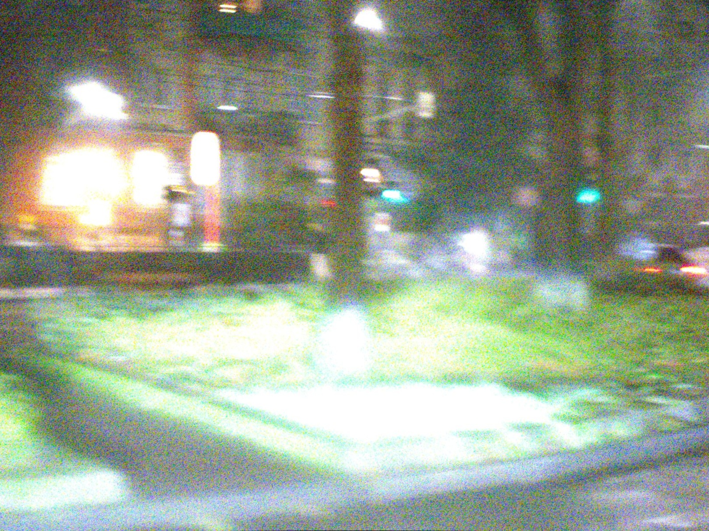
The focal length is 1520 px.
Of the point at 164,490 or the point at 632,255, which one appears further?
the point at 632,255

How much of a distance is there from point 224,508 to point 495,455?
2253 millimetres

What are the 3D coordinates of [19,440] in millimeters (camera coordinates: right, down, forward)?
(-1802, 936, 8170)

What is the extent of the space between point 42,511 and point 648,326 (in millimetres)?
10159

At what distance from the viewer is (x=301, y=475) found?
9219 millimetres

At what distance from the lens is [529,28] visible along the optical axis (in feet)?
56.4

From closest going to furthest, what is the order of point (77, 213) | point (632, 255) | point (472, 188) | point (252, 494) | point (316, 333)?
1. point (252, 494)
2. point (316, 333)
3. point (632, 255)
4. point (77, 213)
5. point (472, 188)

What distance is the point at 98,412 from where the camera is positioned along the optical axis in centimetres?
1185

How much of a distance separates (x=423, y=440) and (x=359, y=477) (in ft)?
2.88

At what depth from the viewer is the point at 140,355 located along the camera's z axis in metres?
13.3

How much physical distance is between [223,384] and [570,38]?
751 cm

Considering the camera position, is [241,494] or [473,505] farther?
[473,505]

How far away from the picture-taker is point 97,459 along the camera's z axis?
847cm

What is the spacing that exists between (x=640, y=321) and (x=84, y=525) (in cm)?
1001

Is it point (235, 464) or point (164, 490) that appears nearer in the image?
point (164, 490)

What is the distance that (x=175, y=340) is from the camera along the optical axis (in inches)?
531

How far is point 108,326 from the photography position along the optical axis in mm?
14509

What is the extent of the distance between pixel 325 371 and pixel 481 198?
2217 inches

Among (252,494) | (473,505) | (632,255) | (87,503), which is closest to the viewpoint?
(87,503)

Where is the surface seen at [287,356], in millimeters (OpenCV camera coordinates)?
(-587, 803, 13396)

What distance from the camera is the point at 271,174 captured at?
217ft

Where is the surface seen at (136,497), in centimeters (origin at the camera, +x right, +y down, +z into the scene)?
(-118, 124, 818)

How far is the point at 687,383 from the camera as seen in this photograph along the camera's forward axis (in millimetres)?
13535
